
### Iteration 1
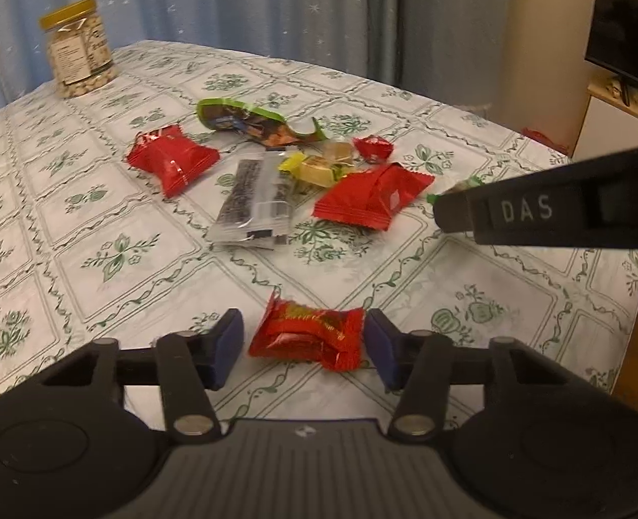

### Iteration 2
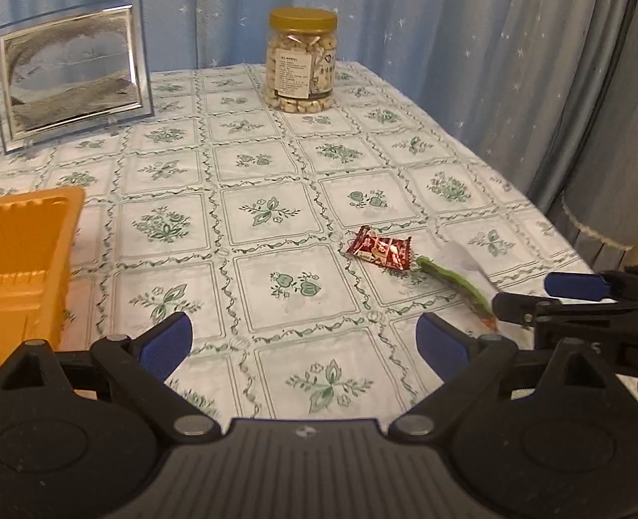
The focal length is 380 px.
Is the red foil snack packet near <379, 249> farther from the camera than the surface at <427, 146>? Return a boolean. false
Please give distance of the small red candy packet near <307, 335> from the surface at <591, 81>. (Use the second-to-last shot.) 136.5 centimeters
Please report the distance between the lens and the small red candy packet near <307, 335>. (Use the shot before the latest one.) 15.5 centimeters
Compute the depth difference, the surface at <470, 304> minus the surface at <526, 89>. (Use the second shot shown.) -70.1 centimeters
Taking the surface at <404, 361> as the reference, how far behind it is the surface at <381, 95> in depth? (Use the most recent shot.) 31.8 centimeters
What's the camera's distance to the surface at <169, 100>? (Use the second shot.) 50.4 centimeters
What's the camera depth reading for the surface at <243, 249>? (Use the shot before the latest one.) 21.3 centimeters
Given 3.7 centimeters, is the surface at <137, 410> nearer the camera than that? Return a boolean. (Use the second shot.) false
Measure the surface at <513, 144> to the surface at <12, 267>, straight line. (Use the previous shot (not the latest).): 40.5 centimeters
